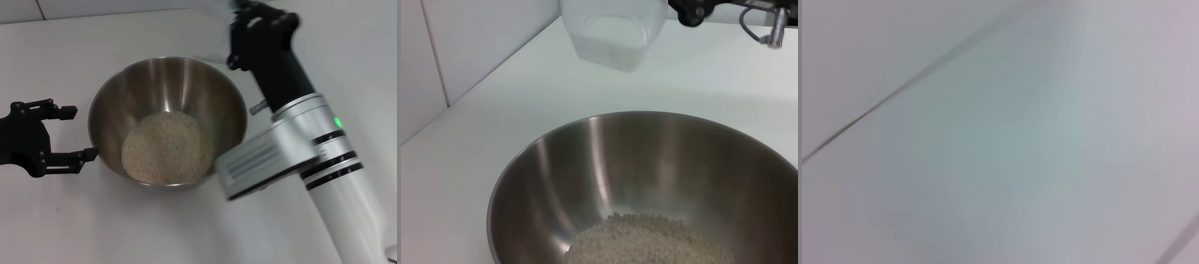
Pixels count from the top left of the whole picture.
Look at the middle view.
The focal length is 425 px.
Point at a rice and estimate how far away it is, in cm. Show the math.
Position in the image: (651, 252)
Opposite edges: (570, 249), (724, 249)
Size in pixels = 724 - 570 = 154 px
Actual size ≈ 12.9 cm
Depth = focal length · actual size / size in pixels = 425 · 12.9 / 154 = 35.6 cm
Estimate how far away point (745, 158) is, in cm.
36.2
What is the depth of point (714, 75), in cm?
63.0
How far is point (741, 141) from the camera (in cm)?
36.5
